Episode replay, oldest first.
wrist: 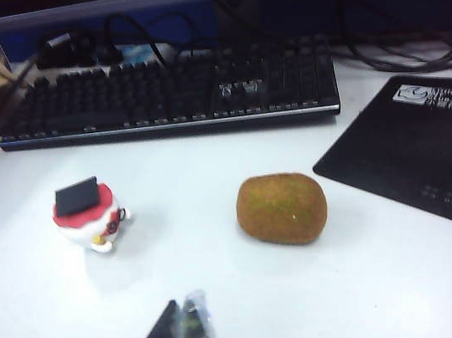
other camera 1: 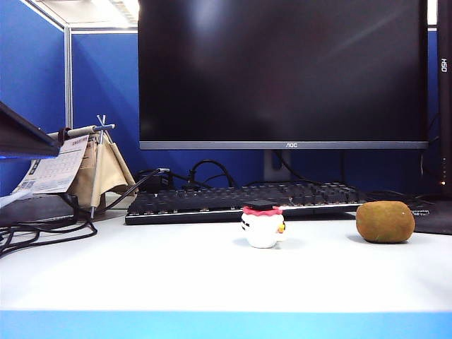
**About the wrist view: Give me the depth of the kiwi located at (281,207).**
roughly 28.4 centimeters

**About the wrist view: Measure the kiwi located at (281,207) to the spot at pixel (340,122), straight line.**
roughly 18.8 centimeters

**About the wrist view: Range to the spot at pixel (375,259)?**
roughly 29.2 centimeters

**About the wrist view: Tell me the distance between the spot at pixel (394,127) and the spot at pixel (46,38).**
roughly 49.5 centimeters

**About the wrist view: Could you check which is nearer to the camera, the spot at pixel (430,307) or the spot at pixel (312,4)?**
the spot at pixel (430,307)

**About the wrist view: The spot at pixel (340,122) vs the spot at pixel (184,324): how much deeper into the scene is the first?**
roughly 34.4 centimeters

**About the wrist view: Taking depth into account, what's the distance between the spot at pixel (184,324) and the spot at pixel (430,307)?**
roughly 23.1 centimeters

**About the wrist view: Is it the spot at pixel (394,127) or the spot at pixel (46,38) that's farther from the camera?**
the spot at pixel (46,38)

